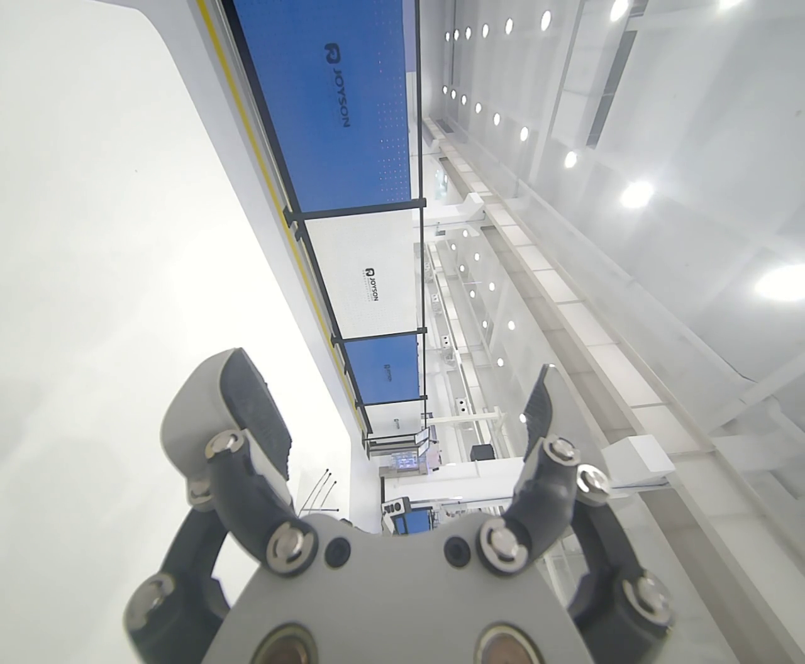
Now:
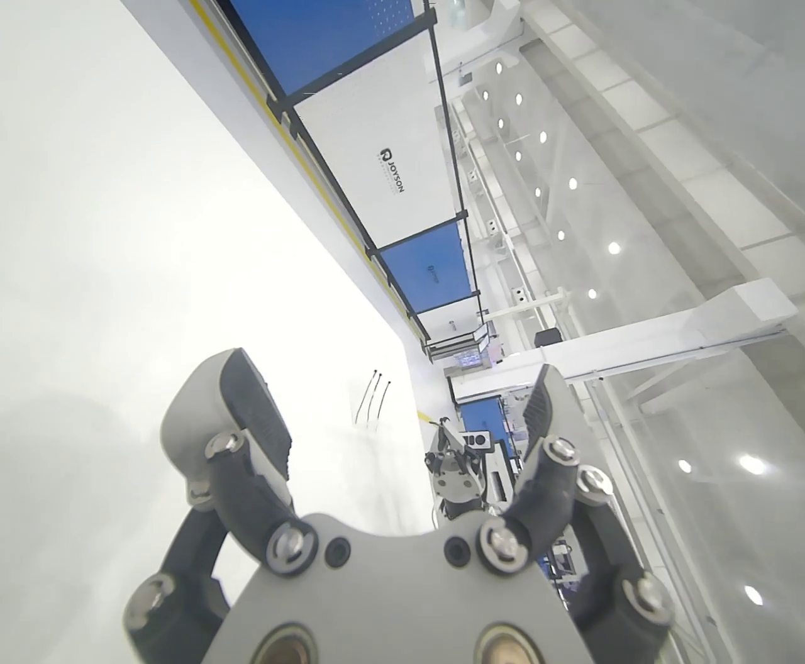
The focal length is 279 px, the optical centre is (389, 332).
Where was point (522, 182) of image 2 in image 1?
[473, 314]
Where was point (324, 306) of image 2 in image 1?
[298, 400]
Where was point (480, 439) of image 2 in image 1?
hidden
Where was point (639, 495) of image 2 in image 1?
hidden
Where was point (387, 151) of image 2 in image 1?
[371, 269]
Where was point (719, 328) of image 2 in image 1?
[620, 476]
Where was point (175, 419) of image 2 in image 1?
on the gripper
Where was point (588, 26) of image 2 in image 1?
[526, 227]
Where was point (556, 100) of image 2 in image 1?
[503, 264]
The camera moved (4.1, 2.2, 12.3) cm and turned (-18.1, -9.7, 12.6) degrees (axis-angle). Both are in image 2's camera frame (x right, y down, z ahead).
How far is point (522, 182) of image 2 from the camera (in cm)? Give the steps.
Match in image 1: (473, 314)
Lens distortion: small
With the camera's turn undone = (473, 314) rotated by (18.1, 9.7, -12.6) degrees = (520, 189)
Disparity in y = 189 - 182 = 7 px, too small to triangulate
Depth by eye: about 487.2 cm
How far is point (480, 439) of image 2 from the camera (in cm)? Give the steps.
Match in image 1: hidden, so can't triangulate
Depth by eye: about 47.1 cm
